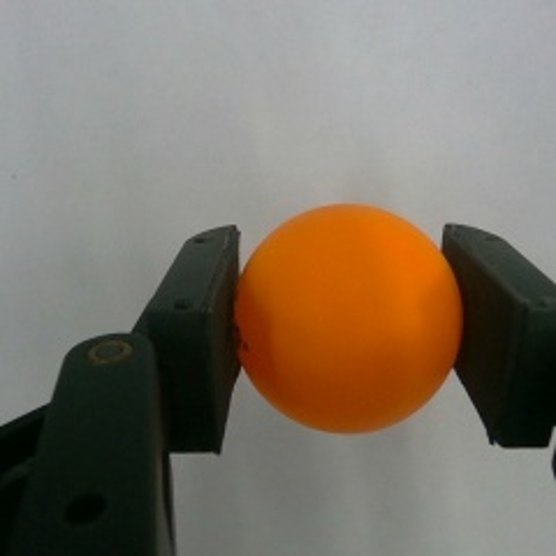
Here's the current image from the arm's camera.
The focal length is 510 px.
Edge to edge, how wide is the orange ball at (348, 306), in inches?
I'd estimate 1.6 inches.
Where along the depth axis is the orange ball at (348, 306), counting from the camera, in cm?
About 8.7 centimetres from the camera.
